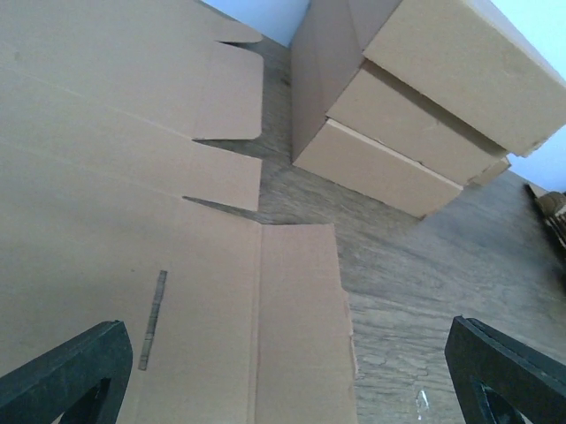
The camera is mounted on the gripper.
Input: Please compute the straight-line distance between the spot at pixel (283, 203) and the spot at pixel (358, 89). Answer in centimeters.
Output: 11.4
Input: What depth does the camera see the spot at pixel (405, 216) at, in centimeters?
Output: 40.0
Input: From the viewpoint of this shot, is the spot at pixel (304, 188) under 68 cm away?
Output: Yes.
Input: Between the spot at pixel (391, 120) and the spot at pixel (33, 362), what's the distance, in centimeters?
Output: 29.7
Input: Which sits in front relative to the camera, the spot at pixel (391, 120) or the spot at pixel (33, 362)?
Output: spot at pixel (33, 362)
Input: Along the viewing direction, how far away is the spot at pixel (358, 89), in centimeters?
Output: 27.9
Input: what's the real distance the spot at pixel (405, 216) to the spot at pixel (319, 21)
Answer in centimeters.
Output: 24.6
